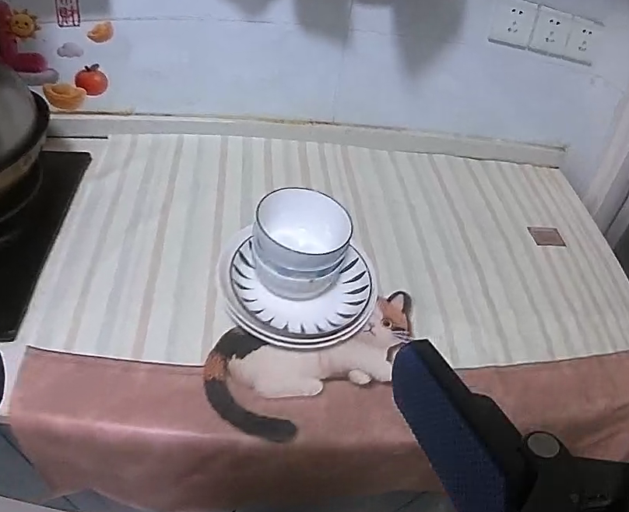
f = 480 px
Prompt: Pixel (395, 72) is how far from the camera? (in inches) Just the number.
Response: 32.4

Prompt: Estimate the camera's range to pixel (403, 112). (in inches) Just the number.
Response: 35.0

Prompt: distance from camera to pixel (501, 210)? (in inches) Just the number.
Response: 33.8

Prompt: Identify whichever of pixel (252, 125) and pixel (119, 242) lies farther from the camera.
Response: pixel (252, 125)

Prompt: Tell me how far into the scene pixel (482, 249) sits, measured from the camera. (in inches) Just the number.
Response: 30.7

